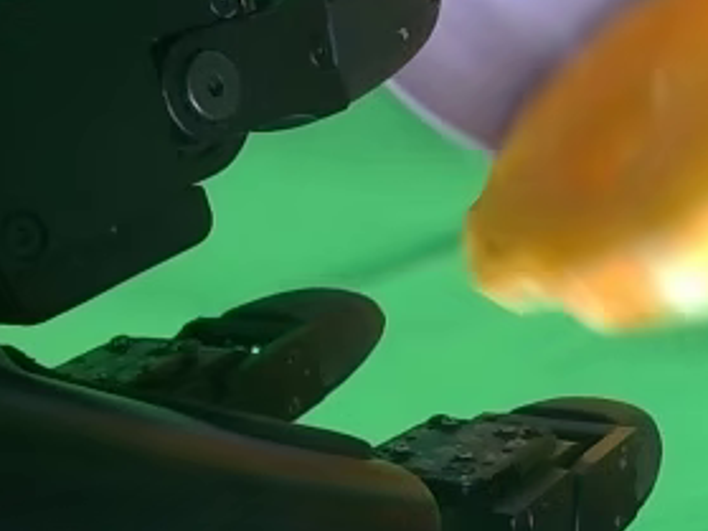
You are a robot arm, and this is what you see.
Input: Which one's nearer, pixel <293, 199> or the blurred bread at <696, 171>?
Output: The blurred bread at <696, 171>
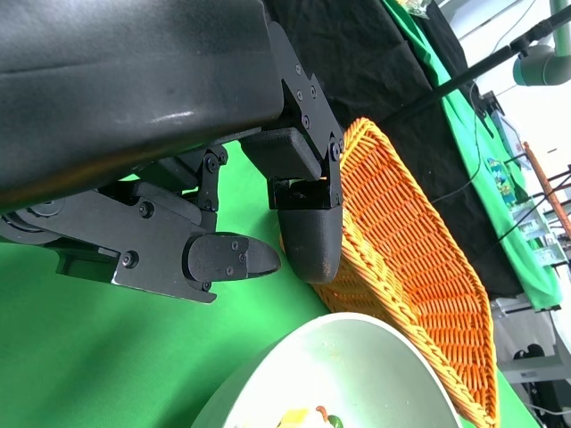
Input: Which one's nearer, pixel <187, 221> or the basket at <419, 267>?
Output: Pixel <187, 221>
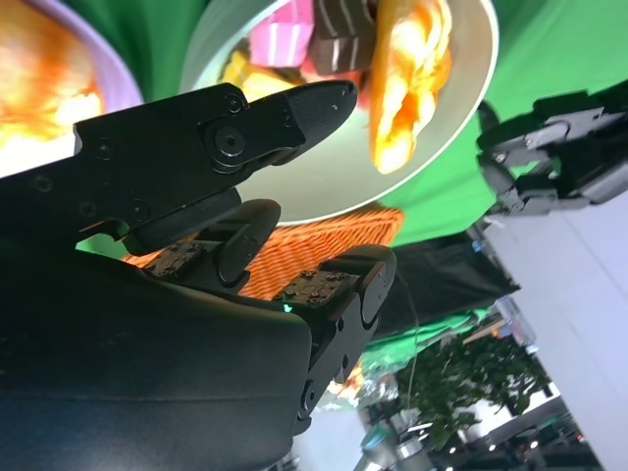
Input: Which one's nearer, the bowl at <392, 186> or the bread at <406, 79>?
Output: The bread
